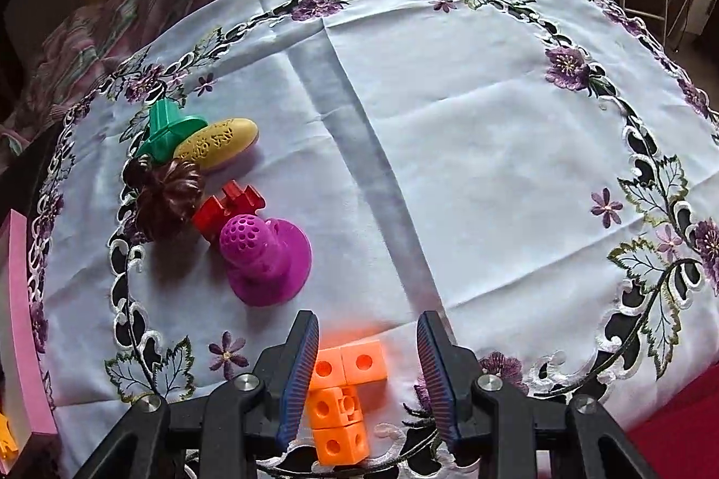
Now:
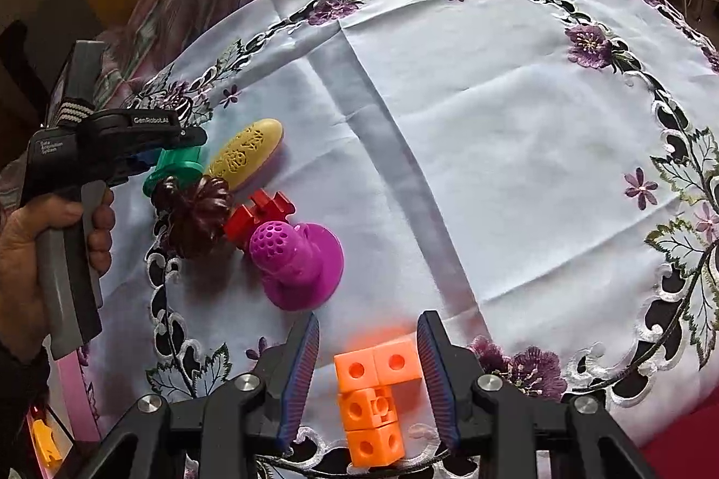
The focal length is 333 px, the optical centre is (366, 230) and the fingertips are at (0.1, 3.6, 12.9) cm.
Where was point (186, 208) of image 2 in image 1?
[157, 188]
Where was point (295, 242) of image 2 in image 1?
[266, 237]
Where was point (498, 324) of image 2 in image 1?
[463, 329]
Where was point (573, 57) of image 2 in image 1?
[550, 77]
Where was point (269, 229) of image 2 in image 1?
[241, 222]
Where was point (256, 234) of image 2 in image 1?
[228, 226]
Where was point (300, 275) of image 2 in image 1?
[268, 270]
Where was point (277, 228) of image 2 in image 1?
[250, 222]
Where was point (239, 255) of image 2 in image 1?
[205, 246]
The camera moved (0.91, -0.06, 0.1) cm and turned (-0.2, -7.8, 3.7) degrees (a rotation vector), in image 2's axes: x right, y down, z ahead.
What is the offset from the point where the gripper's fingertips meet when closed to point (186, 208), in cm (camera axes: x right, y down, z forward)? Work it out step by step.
Match in image 1: (157, 188)
Lens distortion: too large to triangulate
Depth by eye ~ 20.7 cm
Right of the camera ~ -12.6 cm
Down from the camera ~ -1.6 cm
From the fingertips = (right, down, depth) - fingertips = (-12.6, -1.6, 20.7) - (0.1, 3.6, 12.9) = (-12.7, -5.2, 7.8) cm
Between the fingers? no
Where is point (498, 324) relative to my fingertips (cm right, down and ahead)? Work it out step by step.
Match in image 1: (463, 329)
Lens distortion: too large to triangulate
Depth by eye ~ 15.6 cm
Right of the camera ~ 6.7 cm
Down from the camera ~ 4.8 cm
From the fingertips = (right, down, depth) - fingertips = (6.7, 4.8, 15.6) - (0.1, 3.6, 12.9) = (6.6, 1.2, 2.7) cm
Between the fingers? no
